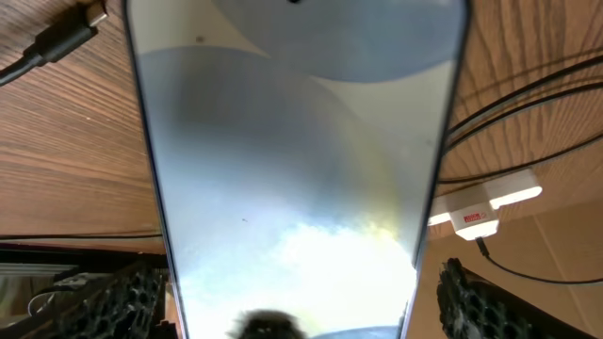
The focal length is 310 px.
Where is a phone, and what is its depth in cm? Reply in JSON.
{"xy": [296, 88], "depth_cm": 6.9}
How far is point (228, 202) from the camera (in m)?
0.081
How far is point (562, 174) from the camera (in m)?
0.409
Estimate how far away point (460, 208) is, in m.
0.377
